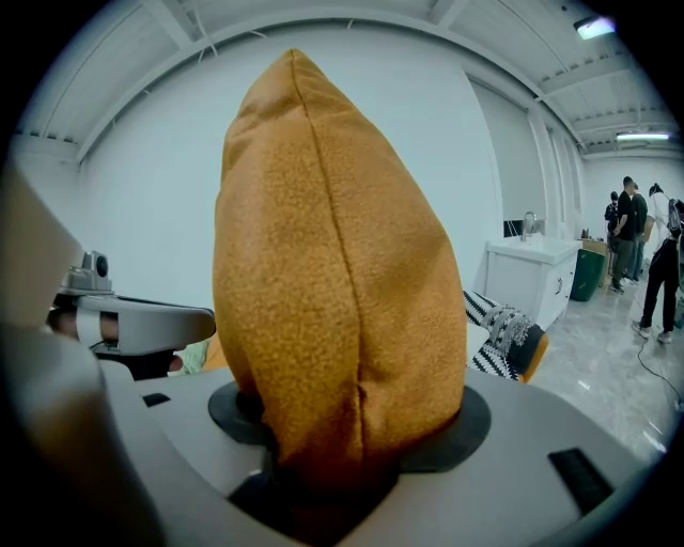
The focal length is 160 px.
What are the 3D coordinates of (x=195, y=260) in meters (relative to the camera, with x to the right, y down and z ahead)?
(-0.915, -0.084, 0.770)

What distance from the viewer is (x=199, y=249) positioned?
759mm

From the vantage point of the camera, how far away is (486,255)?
39.48 inches

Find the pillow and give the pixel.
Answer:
(330, 278)

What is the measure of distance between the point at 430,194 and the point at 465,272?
2.009 feet

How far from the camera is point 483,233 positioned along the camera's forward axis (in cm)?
95.3

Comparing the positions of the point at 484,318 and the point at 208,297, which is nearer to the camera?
the point at 484,318

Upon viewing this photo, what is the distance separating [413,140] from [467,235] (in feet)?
2.326

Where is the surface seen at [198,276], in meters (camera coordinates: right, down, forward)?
(-0.913, 0.014, 0.795)

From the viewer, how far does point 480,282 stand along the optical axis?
105.4 cm

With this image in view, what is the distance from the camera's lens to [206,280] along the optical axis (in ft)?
2.656

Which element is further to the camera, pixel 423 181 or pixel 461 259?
pixel 461 259

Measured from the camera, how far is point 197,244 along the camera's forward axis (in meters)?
0.750

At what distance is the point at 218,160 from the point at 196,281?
73.5cm

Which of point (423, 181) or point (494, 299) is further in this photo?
point (494, 299)

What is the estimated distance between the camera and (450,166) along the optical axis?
807mm

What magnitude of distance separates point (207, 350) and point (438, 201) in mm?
1477

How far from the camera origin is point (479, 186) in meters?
0.860
